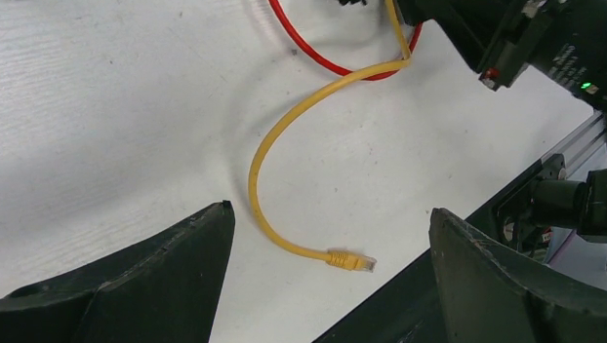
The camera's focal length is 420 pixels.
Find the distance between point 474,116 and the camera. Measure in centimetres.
46.2 centimetres.
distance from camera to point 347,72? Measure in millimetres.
330 millimetres.
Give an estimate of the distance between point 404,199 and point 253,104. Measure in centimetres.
18.0 centimetres.
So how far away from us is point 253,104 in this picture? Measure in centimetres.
30.1 centimetres.
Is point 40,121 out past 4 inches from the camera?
Yep.
